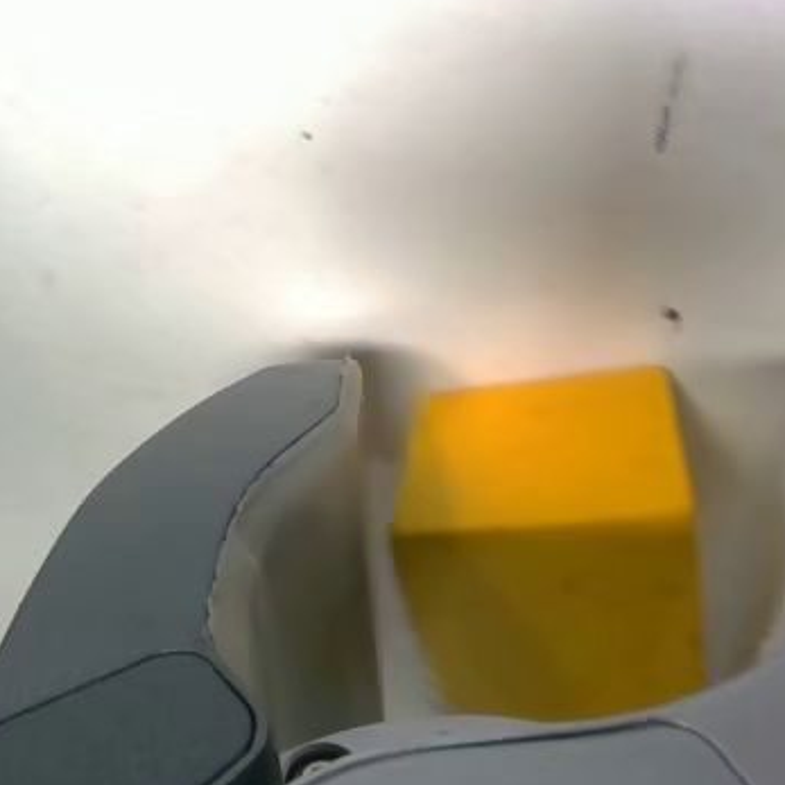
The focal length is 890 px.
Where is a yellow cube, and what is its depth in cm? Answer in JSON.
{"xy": [546, 553], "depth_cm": 11.4}
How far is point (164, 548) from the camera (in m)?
0.087
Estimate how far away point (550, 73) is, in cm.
12.0
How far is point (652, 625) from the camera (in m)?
0.116
